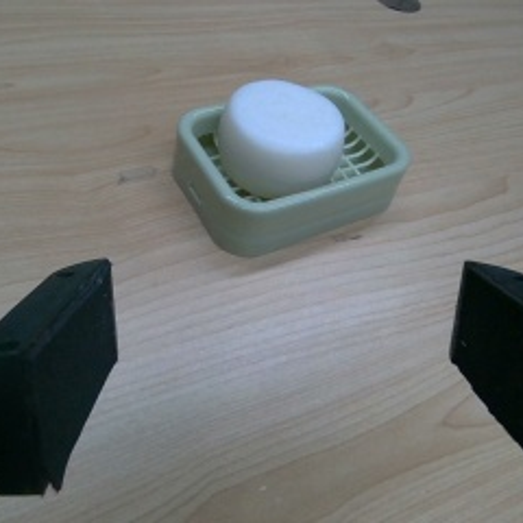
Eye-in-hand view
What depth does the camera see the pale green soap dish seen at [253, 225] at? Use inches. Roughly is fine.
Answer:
About 9 inches
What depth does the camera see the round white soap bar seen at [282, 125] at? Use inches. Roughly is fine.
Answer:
About 9 inches
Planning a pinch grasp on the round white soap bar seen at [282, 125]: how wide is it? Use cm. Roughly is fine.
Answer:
About 6 centimeters
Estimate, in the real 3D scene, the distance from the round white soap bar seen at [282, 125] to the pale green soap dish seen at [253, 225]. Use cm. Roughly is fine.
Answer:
About 5 centimeters
